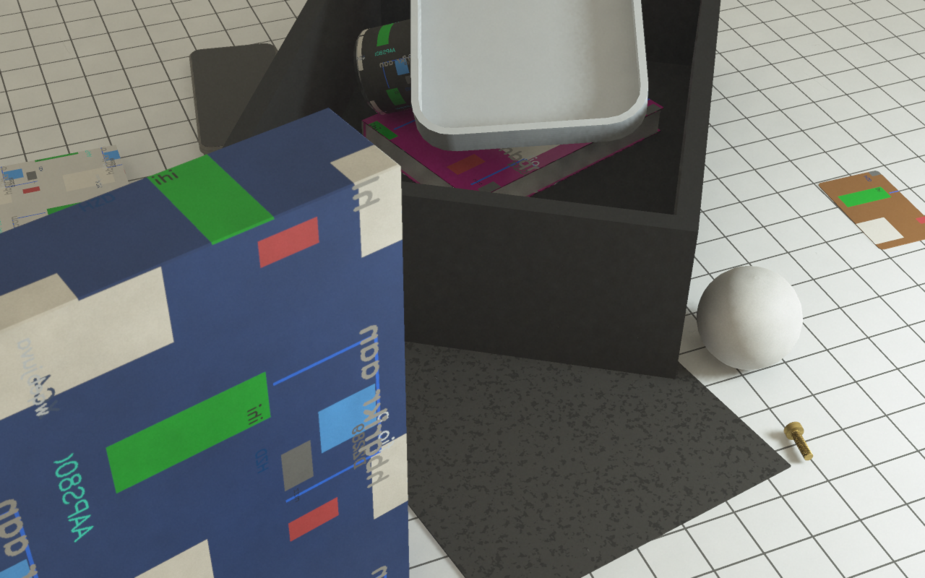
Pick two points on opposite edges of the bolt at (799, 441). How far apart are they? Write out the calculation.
True size: about 2.6 cm
Edge pixels: (790, 423), (808, 459)
Size in the image = sqrt((808 - 790)^2 + (459 - 423)^2) = 40 px
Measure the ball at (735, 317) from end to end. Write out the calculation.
True size: about 6.5 cm
Edge pixels: (697, 317), (802, 317)
Size in the image = 802 - 697 = 105 px
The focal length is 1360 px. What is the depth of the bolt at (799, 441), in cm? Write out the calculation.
Distance = focal length * true size / size in the image = 1360 * 2.6 / 40 = 88.4 cm
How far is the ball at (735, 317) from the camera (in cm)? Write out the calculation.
Distance = focal length * true size / size in the image = 1360 * 6.5 / 105 = 84.2 cm
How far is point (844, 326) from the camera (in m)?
0.920
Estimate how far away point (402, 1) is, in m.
1.180
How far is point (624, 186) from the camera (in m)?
1.032
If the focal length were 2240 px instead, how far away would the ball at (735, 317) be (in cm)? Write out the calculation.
Distance = focal length * true size / size in the image = 2240 * 6.5 / 105 = 138.7 cm
